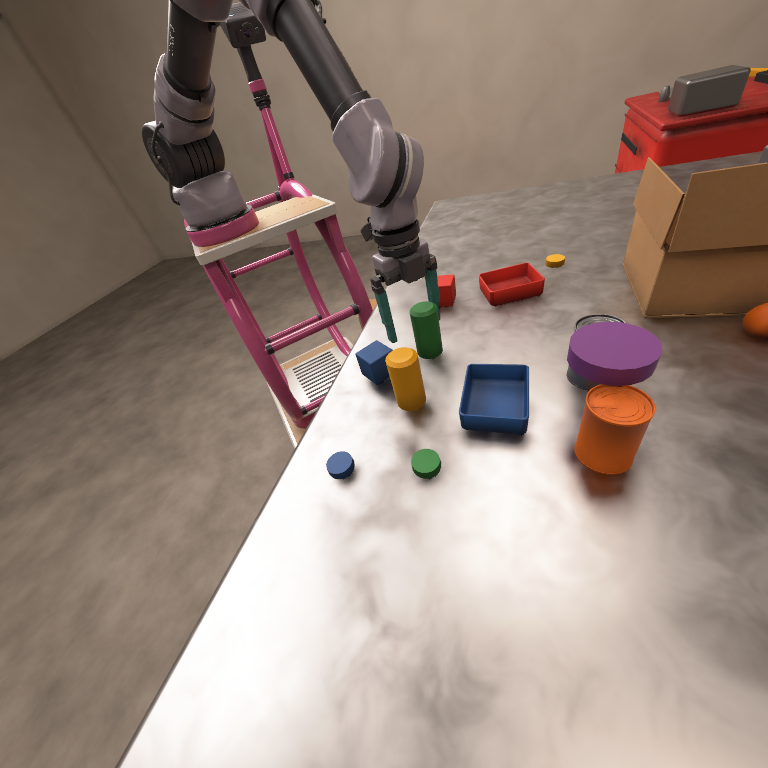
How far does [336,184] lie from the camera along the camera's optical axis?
349.9 cm

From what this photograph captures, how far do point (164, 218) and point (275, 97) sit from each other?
227.5 cm

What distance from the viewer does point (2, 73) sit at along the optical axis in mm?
3324

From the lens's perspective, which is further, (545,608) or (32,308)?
(32,308)

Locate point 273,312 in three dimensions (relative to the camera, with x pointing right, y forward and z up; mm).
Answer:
(-910, 2829, 589)

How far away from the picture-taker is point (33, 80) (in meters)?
3.534

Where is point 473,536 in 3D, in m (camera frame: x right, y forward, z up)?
(0.100, 0.382, -0.170)

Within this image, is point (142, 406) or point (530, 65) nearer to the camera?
point (142, 406)

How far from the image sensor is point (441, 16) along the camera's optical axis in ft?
8.141

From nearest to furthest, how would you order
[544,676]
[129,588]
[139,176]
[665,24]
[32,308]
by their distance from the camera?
[544,676]
[129,588]
[665,24]
[32,308]
[139,176]

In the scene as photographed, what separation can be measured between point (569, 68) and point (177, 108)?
3063 mm

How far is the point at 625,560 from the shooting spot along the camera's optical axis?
33.4 cm

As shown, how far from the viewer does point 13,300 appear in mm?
3458

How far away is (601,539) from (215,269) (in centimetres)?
94.5

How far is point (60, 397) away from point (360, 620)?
325.9cm

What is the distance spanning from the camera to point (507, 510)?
395 mm

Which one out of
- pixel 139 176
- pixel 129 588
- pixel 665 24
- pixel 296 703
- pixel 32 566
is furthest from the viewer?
pixel 139 176

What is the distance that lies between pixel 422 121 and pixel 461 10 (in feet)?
2.232

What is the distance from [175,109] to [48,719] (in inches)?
68.04

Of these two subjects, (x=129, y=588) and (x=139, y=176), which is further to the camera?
(x=139, y=176)

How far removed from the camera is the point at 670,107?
1.289 m

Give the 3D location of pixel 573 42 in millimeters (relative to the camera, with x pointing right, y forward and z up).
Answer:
(1316, 2387, 2372)

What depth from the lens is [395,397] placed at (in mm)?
574
